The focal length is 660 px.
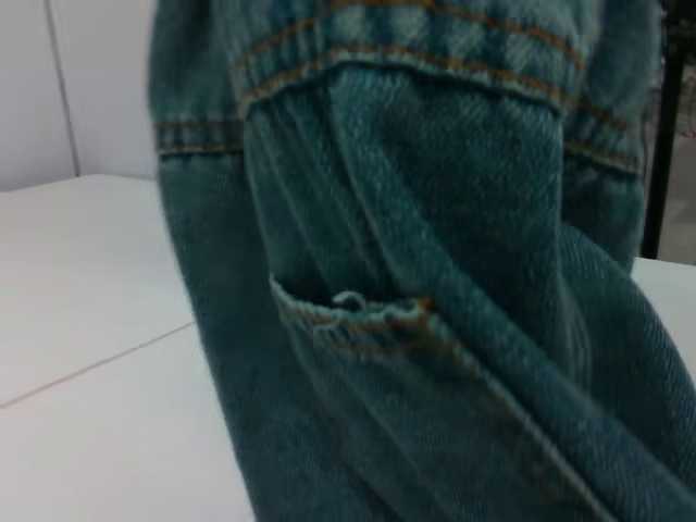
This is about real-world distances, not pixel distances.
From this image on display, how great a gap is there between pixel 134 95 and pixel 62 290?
1.609 ft

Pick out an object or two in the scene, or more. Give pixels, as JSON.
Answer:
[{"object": "pocket", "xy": [348, 315]}]

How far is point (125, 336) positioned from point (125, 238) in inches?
9.94

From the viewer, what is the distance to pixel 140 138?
3.208 ft

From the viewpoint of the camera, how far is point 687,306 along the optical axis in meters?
0.463

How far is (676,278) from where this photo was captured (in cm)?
51.0

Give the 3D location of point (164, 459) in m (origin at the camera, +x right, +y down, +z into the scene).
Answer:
(-0.085, 0.094, 0.323)

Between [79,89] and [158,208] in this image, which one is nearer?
[158,208]

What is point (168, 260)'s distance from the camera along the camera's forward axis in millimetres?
614

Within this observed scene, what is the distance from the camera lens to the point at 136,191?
898 millimetres

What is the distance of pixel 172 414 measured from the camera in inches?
14.20

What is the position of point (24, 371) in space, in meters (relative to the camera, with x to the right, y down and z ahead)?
(-0.197, 0.067, 0.418)

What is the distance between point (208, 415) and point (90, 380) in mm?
92

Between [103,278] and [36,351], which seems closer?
[36,351]

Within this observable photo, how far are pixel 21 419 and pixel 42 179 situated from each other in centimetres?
74.9

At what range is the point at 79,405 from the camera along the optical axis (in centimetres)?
37.5

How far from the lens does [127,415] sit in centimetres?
36.2
